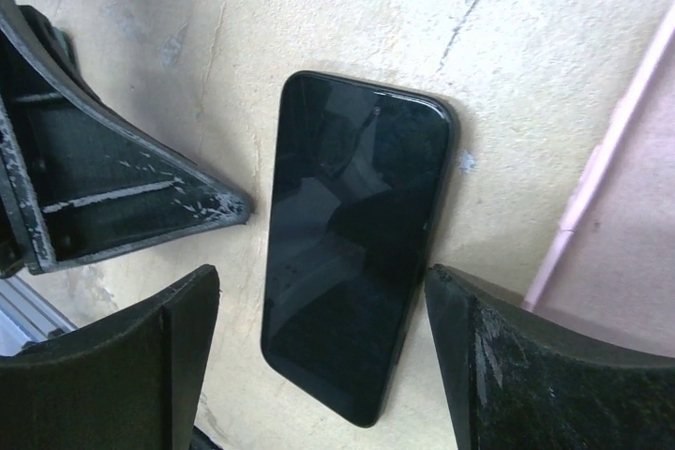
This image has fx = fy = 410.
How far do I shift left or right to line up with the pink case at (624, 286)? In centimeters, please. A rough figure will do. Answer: right 9
